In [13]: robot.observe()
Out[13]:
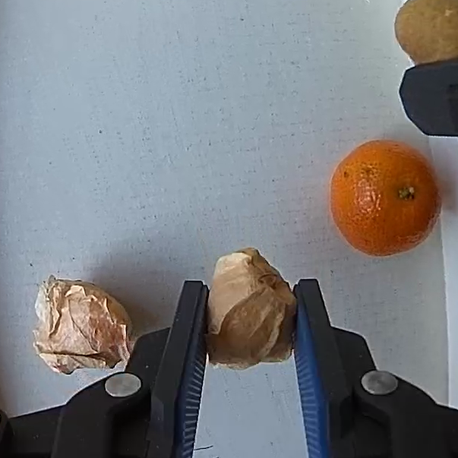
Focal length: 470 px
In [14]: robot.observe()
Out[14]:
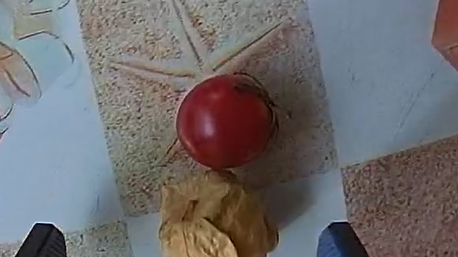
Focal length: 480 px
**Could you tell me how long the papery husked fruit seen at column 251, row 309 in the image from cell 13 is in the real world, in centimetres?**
2.8 centimetres.

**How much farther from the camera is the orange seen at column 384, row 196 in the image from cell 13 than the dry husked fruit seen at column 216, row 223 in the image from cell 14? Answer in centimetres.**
2.7 centimetres.

